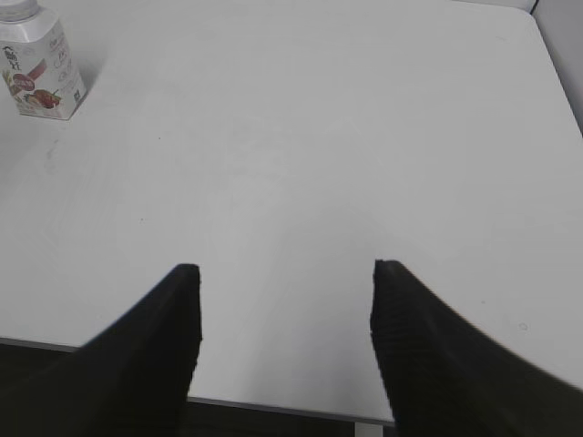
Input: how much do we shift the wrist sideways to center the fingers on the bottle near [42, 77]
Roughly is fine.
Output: Left by 8 inches
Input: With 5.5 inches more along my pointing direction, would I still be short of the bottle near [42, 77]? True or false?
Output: True
